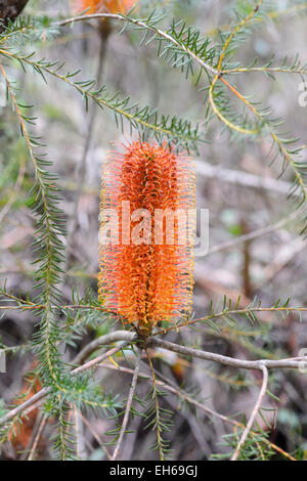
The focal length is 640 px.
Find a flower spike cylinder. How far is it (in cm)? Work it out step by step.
Location: (146, 235)
Edges: (146, 334), (148, 143)
Apparent size = √((148 − 146)² + (334 − 143)²) = 191 px
Physical size ≈ 13.8 cm
Depth = focal length × physical size ÷ apparent size = 640 × 13.8 ÷ 191 = 46.2 cm
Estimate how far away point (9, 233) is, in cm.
94.5
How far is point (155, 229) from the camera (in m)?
0.45
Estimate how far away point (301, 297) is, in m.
1.02
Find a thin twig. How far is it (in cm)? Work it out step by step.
Location: (84, 154)
Edges: (66, 270), (104, 39)
Apparent size = √((104 − 66)² + (270 − 39)²) = 234 px
Physical size ≈ 28.0 cm
Depth = focal length × physical size ÷ apparent size = 640 × 28.0 ÷ 234 = 76.6 cm
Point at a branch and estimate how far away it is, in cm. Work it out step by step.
Location: (128, 407)
Edges: (115, 460), (140, 351)
Apparent size = √((140 − 115)² + (460 − 351)²) = 112 px
Physical size ≈ 7.7 cm
Depth = focal length × physical size ÷ apparent size = 640 × 7.7 ÷ 112 = 44.0 cm
